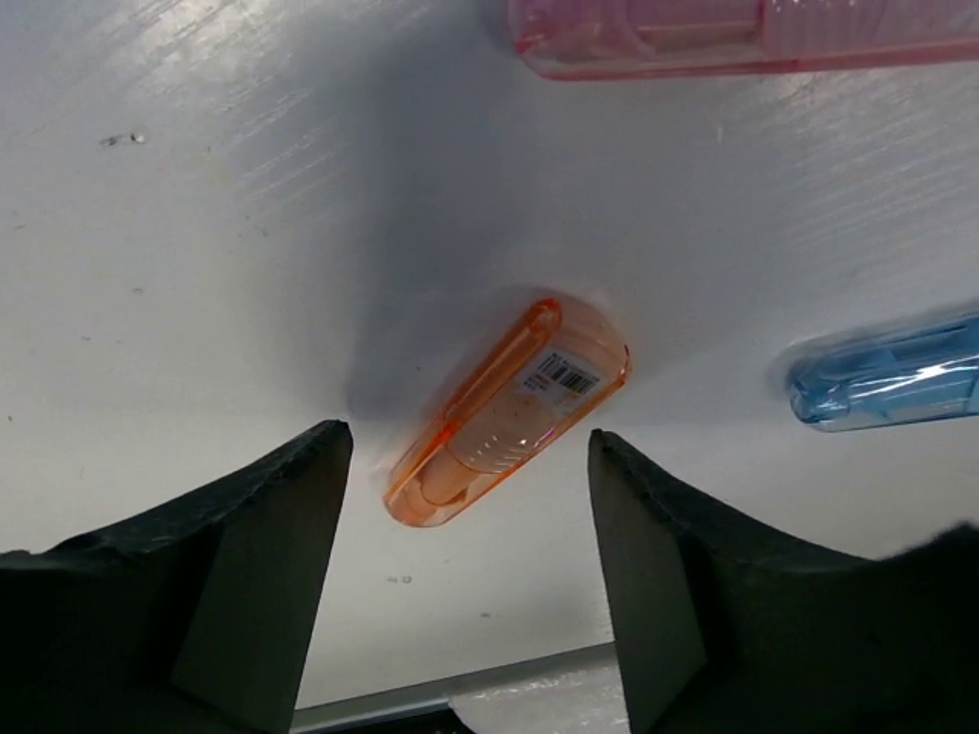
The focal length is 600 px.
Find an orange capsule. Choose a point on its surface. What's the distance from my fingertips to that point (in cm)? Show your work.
Where the fingertips would meet: at (464, 439), depth: about 14.9 cm
Orange capsule: at (559, 360), depth: about 12.8 cm
Forward = object depth - fingertip depth = 12.8 - 14.9 = -2.1 cm
Right of the fingertips: about 2.1 cm
Down from the fingertips: about -1.9 cm
Total distance = sqrt(forward^2 + right^2 + down^2) = sqrt((-2.1)^2 + 2.1^2 + (-1.9)^2) = 3.5 cm
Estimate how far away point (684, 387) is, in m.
0.150
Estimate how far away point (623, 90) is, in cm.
10.3
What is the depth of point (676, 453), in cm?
16.7
